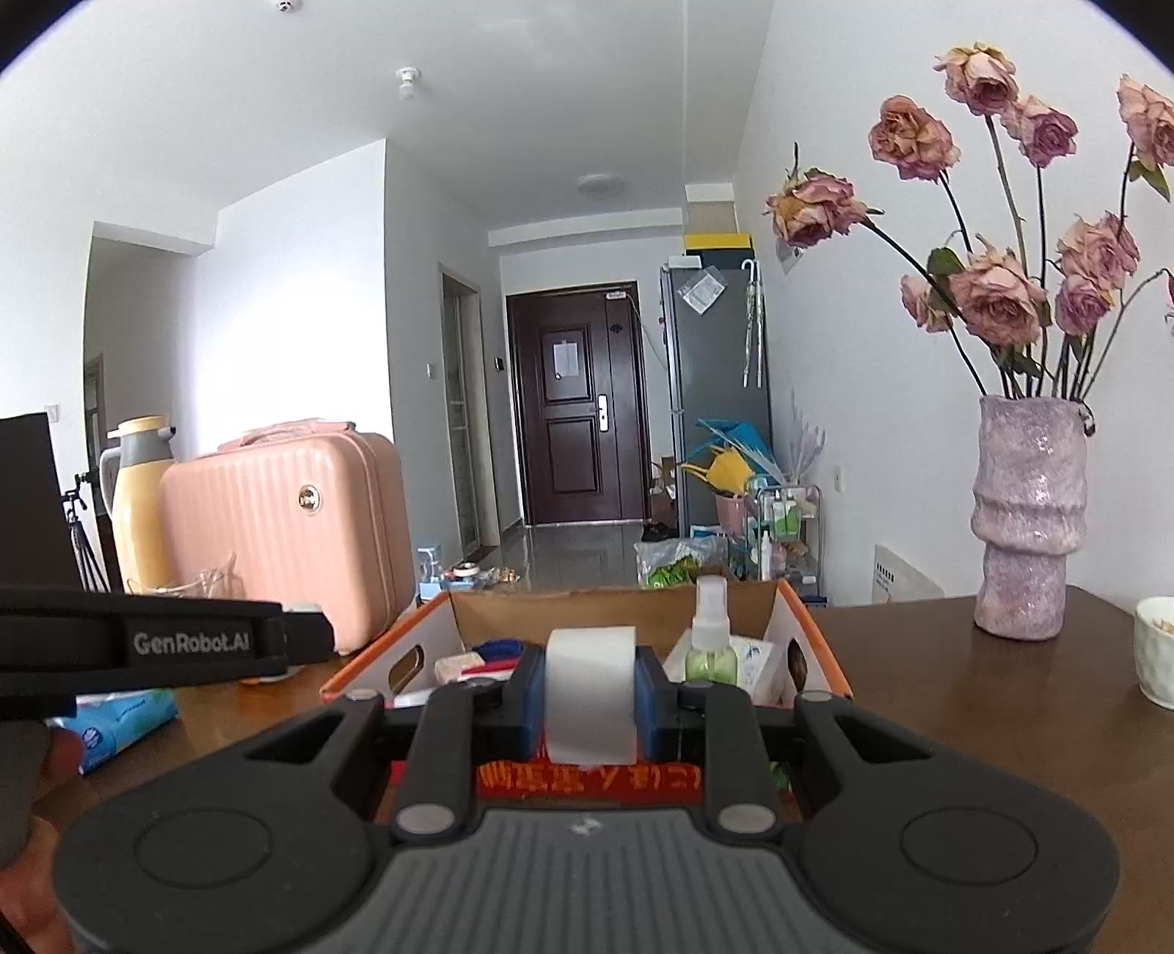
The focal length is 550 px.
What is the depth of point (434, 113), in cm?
215.9
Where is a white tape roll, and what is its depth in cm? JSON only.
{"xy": [588, 664], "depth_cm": 13.0}
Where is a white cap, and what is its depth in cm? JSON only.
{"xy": [711, 624], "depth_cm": 30.2}
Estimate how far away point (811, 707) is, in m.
0.086
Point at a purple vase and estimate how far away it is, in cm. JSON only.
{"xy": [1029, 485], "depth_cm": 38.0}
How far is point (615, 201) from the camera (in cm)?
369.4
